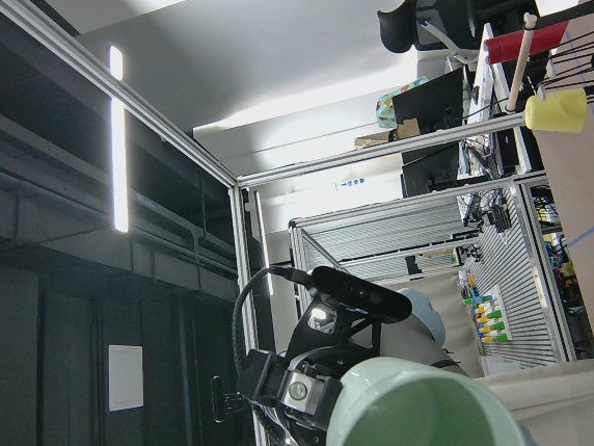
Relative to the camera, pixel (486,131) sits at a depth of 1401 mm.
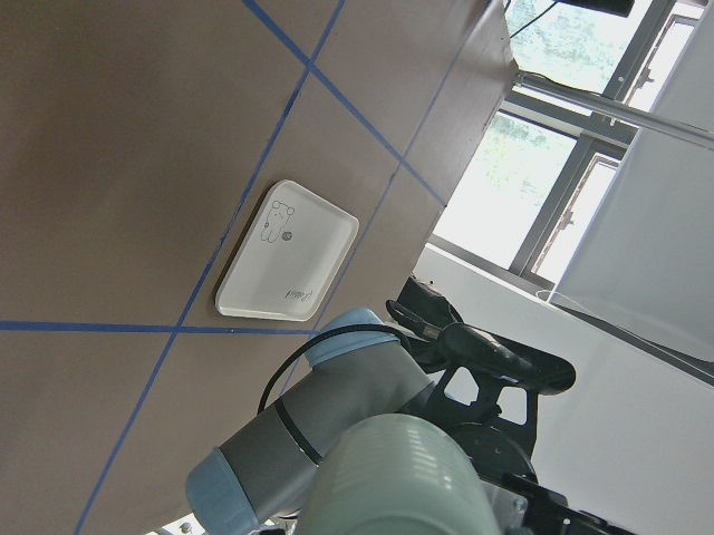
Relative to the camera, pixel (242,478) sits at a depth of 423 mm.
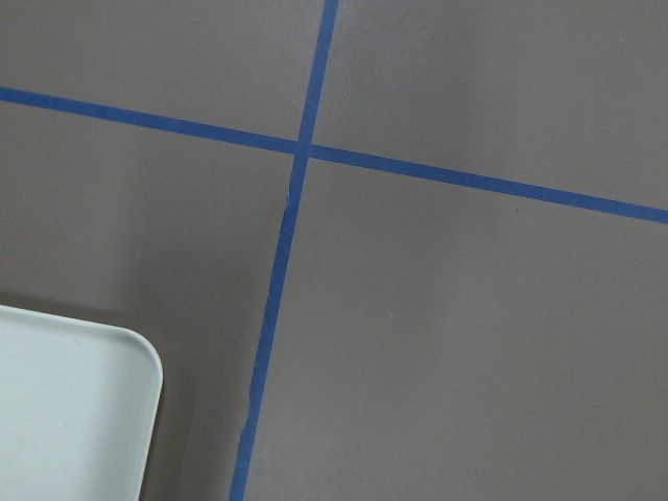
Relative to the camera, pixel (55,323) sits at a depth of 337 mm.
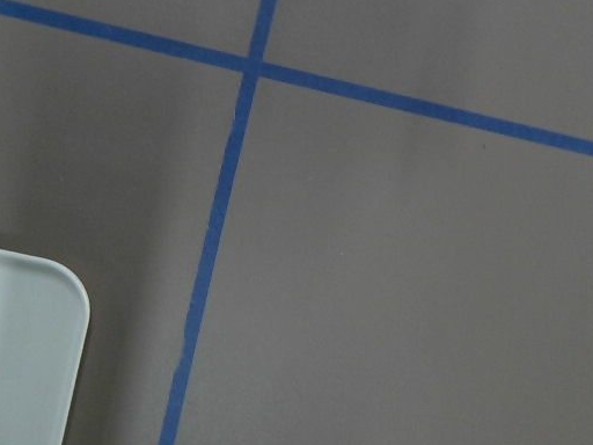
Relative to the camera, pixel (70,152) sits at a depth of 334 mm.
